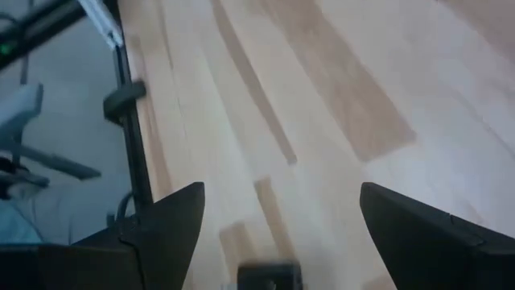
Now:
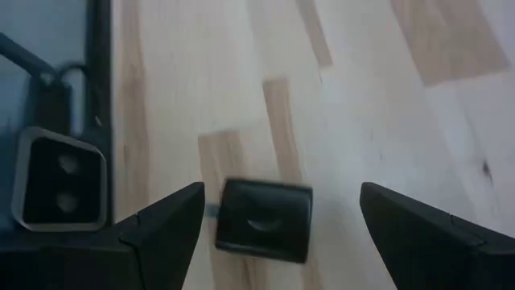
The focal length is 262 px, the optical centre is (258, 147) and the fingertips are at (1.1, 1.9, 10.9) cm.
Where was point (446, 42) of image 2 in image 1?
[371, 126]
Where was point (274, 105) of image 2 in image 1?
[265, 198]
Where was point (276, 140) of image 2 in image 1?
[271, 225]
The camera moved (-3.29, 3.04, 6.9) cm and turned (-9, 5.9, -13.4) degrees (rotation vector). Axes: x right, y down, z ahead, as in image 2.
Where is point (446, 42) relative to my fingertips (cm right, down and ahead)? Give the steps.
In image 1: (371, 126)
Lens distortion: small
With the camera's turn undone = (371, 126) rotated by (9, -5.9, 13.4) degrees = (348, 109)
Parallax in x = 348 - 446 = -98 px
Pixels from centre = 348 - 258 = 90 px
Depth = (focal length * move right - pixels from centre * move ahead) / parallax = (262 * (-3.29) - 90 * 6.9) / (-98) = (-861.98 - 621) / (-98) = -1482.98 / (-98) = 15.1 cm
Right of the camera = (x - centre x) * depth / focal length = (446 - 258) * 15.1 / 262 = 10.8 cm
Down from the camera = (y - centre y) * depth / focal length = (42 - 147) * 15.1 / 262 = -6.1 cm
Offset = (right, down, depth) - fingertips = (10.8, -6.1, 15.1) - (1.1, 1.9, 10.9) = (9.7, -8.0, 4.2) cm
Would closing now pinch that exact spot? no
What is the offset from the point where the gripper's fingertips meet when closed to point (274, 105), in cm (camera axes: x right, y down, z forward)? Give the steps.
In image 1: (265, 198)
Lens distortion: small
With the camera's turn undone = (265, 198) rotated by (9, -5.9, 13.4) degrees = (231, 154)
Parallax in y = 154 - 105 = 49 px
Pixels from centre = 154 - 147 = 7 px
Depth = (focal length * move down - pixels from centre * move ahead) / parallax = (262 * 3.04 - 7 * 6.9) / 49 = (796.48 - 48.3) / 49 = 748.18 / 49 = 15.3 cm
Right of the camera = (x - centre x) * depth / focal length = (274 - 258) * 15.3 / 262 = 0.9 cm
Down from the camera = (y - centre y) * depth / focal length = (105 - 147) * 15.3 / 262 = -2.5 cm
Offset = (right, down, depth) - fingertips = (0.9, -2.5, 15.3) - (1.1, 1.9, 10.9) = (-0.2, -4.4, 4.4) cm
Would closing now pinch that exact spot? no
